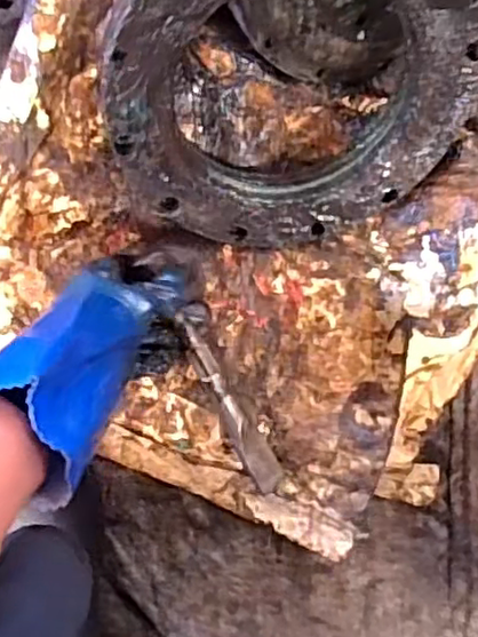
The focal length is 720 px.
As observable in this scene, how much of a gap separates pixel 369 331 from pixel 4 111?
324 mm

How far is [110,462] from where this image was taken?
567mm

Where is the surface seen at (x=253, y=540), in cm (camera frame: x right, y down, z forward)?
(1.1, 18.1, 59.4)

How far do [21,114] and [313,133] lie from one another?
0.760 ft

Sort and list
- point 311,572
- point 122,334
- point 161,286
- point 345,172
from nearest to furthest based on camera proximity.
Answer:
point 122,334 < point 161,286 < point 345,172 < point 311,572

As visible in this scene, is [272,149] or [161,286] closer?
[161,286]

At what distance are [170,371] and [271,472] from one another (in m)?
0.114

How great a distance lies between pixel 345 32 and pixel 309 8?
4.0 cm

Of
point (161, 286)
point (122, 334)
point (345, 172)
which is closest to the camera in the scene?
point (122, 334)

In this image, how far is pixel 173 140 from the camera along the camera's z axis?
0.481m

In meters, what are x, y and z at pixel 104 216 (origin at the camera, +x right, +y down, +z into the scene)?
(-0.101, -0.077, 0.534)

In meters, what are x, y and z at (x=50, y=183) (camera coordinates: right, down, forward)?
(-0.134, -0.096, 0.503)

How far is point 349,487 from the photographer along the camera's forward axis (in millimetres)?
574

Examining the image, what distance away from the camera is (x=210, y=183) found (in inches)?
20.26

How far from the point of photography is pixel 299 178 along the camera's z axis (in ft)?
1.828

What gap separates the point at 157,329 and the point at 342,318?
0.504ft

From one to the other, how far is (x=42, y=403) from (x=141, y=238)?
0.214 metres

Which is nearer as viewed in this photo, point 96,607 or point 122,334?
point 122,334

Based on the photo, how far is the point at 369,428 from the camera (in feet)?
1.867

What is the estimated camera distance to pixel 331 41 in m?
0.524

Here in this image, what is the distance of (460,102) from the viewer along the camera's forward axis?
50.1 centimetres

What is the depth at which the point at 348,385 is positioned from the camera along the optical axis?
587mm

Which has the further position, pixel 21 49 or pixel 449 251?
pixel 449 251
